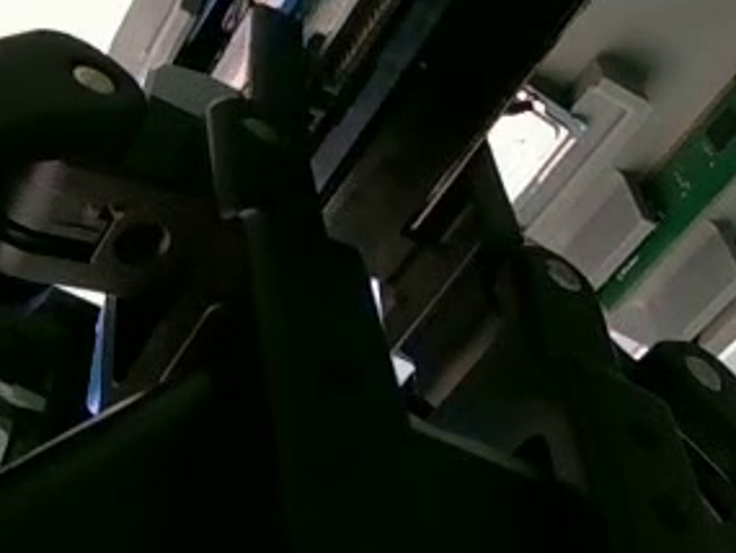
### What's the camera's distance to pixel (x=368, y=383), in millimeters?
86 mm.

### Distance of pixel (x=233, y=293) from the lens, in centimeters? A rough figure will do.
9 cm.

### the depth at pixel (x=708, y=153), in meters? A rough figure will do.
0.29 m.

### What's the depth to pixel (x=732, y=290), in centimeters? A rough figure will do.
30 cm.

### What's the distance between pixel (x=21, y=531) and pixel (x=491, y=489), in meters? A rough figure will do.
0.04 m.

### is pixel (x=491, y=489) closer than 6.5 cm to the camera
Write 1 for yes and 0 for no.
0

